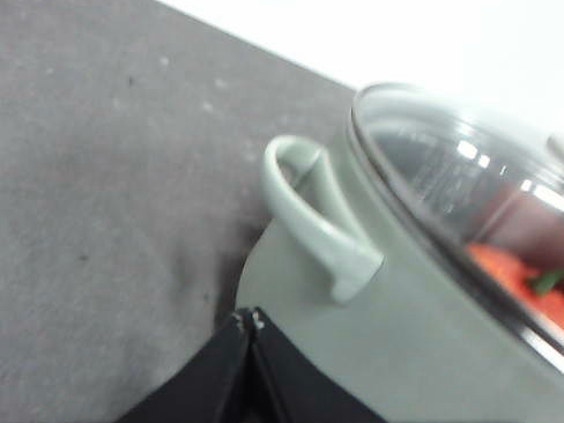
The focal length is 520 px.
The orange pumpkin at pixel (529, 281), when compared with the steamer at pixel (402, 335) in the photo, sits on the right.
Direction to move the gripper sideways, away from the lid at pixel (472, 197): left.
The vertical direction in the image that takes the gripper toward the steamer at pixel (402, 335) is down.
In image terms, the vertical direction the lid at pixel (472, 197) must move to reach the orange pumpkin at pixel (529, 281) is down.
